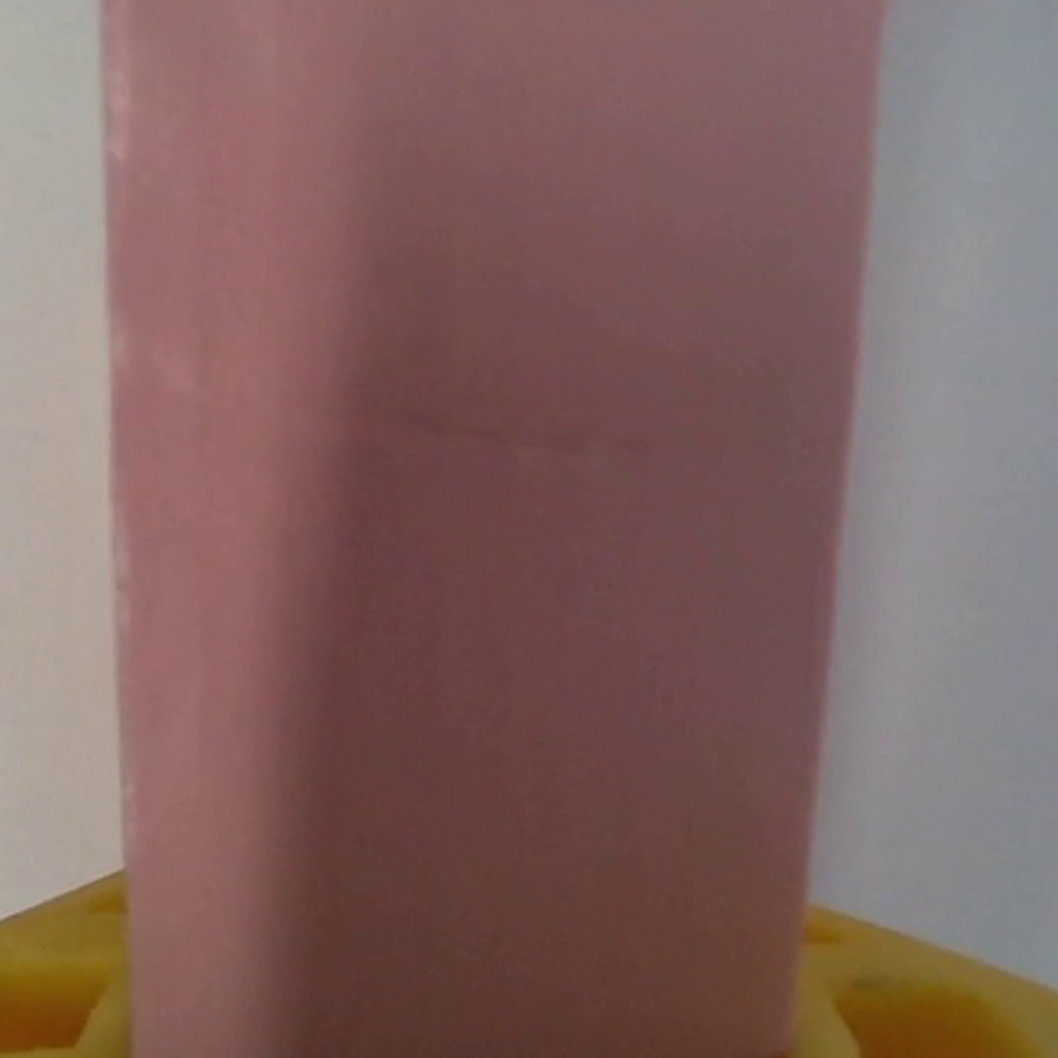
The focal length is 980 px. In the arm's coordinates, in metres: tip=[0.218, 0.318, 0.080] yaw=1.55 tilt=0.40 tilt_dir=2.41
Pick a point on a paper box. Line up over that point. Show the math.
Paper box: pixel (482, 555)
Where the gripper would land: (305, 704)
Error right in the picture: about -0.005 m, after correcting for the viewing angle (in raw pixels, the point is right of the landing spot)
Error up in the picture: about 0.040 m
Picture right, in the arm's axes = (cos(yaw), sin(yaw)) = (cos(1.55), sin(1.55)) = (0.021, 1.000)
Picture up, in the arm's axes = (-sin(yaw), cos(yaw)) = (-1.000, 0.021)
Move = error right * picture right + error up * picture up = -0.005 * (0.021, 1.000) + 0.040 * (-1.000, 0.021) = (-0.040, -0.004) m
Goal = tip + move = (0.218, 0.318) + (-0.040, -0.004) = (0.178, 0.314) m
Length of the move = sqrt((-0.040)^2 + (-0.004)^2) = 0.040 m
Lined up already (within 0.02 m)? 0.040 >= 0.02, so no
